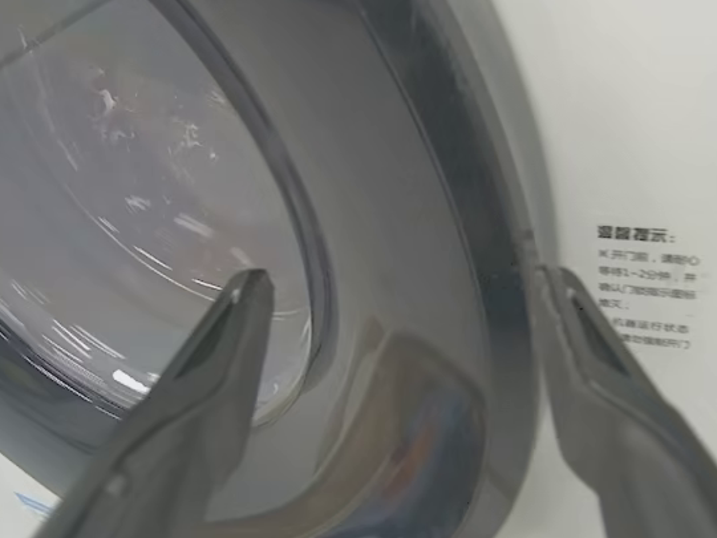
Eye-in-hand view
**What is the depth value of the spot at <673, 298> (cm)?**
19.9 cm.

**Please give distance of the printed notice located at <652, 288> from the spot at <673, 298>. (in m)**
I get 0.007 m.

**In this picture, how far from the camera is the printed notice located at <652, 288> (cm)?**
The depth is 20.1 cm.

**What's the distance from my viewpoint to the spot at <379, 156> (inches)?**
Around 6.3 in.

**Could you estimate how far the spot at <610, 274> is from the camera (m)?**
0.204 m from the camera.

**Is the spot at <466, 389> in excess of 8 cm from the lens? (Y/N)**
Y

